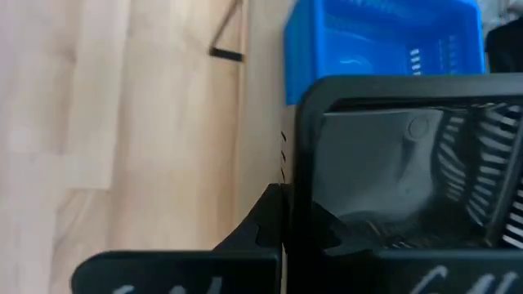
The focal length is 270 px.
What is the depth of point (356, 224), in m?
0.123
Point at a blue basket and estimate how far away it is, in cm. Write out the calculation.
Pixel: (353, 37)
Endpoints: (284, 52), (482, 45)
Size in pixels = √((482 - 284)² + (52 - 45)²) = 198 px
Physical size ≈ 15.7 cm
Distance = focal length × physical size / size in pixels = 270 × 15.7 / 198 = 21.4 cm
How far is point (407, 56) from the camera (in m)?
0.249
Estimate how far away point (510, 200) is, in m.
0.124
